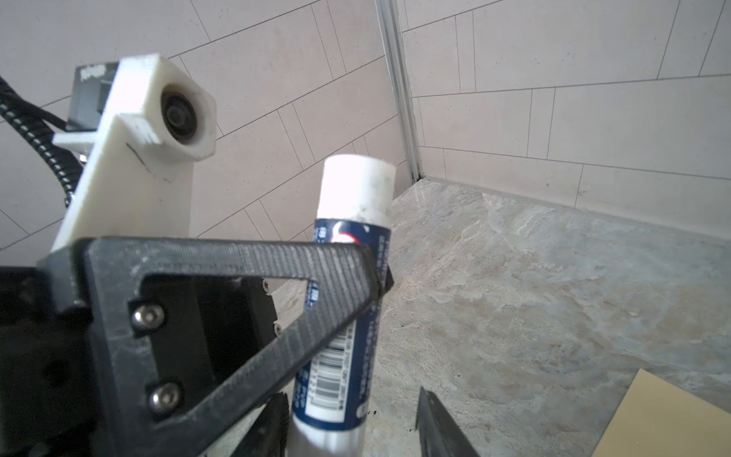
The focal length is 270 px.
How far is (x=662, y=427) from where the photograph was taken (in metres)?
0.268

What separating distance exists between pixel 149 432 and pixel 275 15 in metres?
0.659

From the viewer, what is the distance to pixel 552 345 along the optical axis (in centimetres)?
35.6

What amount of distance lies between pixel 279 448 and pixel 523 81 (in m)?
0.635

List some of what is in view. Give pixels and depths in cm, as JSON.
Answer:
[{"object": "glue stick", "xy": [364, 342], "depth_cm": 7.6}]

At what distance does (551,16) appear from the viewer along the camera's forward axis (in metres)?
0.466

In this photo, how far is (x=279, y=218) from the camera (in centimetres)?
65.3

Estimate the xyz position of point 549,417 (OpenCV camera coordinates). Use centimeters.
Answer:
(20.4, 19.7, 29.7)

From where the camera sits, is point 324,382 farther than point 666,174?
No

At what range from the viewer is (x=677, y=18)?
38.0 centimetres

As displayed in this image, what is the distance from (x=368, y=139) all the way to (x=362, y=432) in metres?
0.719

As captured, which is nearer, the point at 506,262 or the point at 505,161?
the point at 506,262

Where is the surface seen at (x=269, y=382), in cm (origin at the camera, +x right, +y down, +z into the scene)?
(-2.4, 3.7, 6.5)

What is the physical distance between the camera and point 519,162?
1.997ft

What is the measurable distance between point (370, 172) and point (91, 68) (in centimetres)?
11.7

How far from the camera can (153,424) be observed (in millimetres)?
62

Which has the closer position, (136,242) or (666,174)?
(136,242)

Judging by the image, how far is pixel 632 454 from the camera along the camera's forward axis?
25.8 cm
